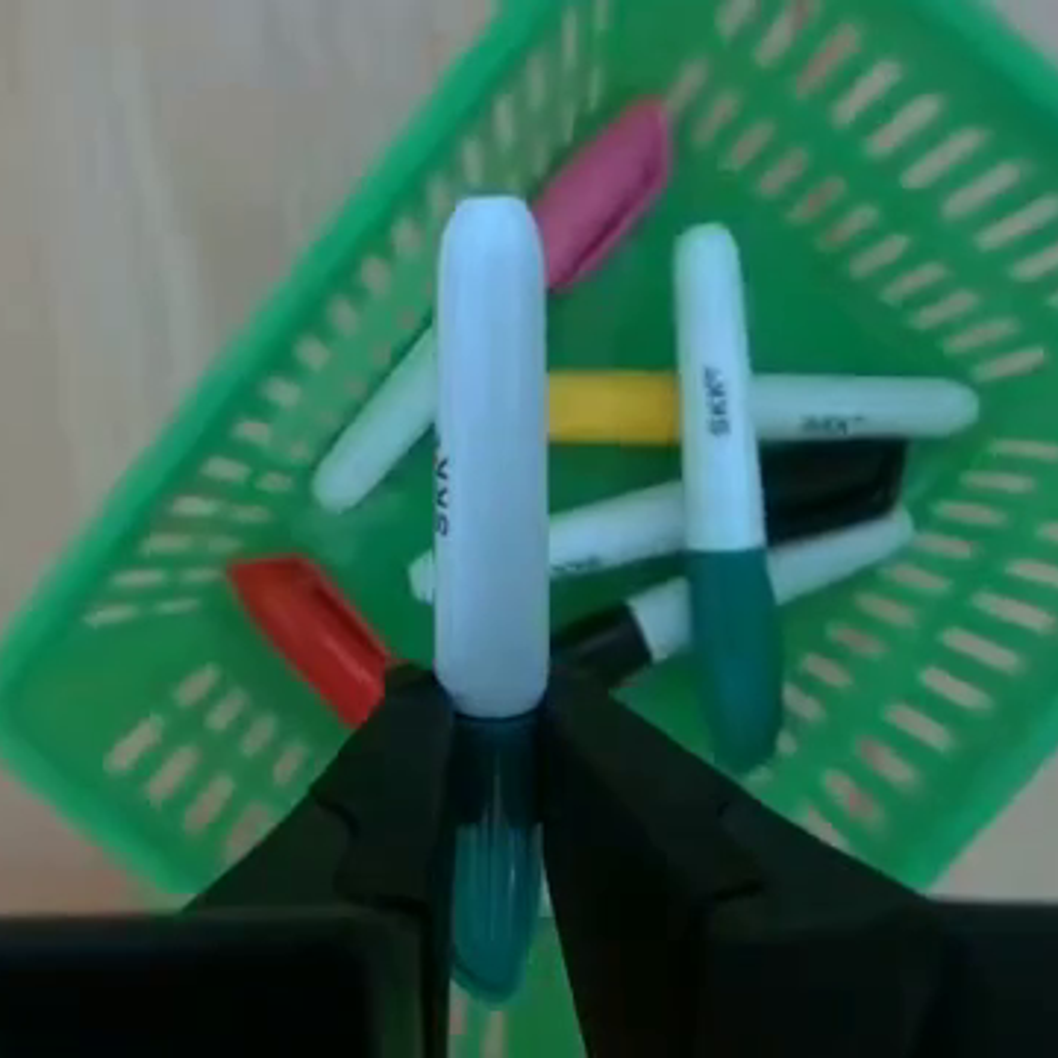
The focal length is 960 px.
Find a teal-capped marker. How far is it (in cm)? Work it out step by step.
Position in the image: (727, 571)
Edge pixels: (698, 227), (747, 769)
Size in the image = sqrt((747 - 698)^2 + (769 - 227)^2) = 544 px
Real size ≈ 8.4 cm
Distance from the camera = focal length * real size / size in the image = 960 * 8.4 / 544 = 14.8 cm
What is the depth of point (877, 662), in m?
0.146
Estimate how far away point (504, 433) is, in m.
0.094
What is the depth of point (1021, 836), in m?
0.171
